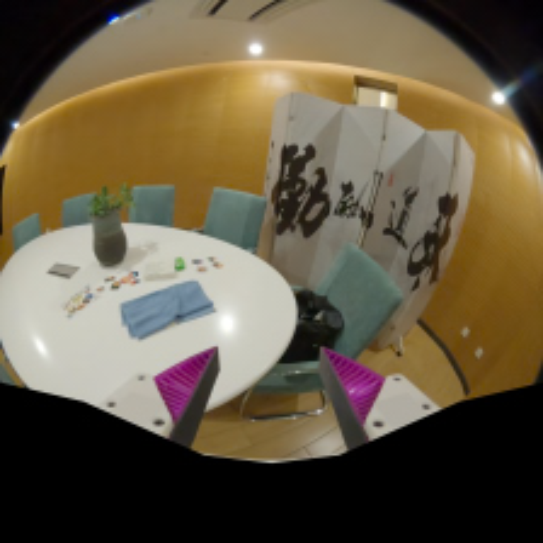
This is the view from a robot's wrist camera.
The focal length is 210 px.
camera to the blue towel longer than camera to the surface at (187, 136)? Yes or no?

no

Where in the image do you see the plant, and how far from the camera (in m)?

(110, 238), 0.79 m

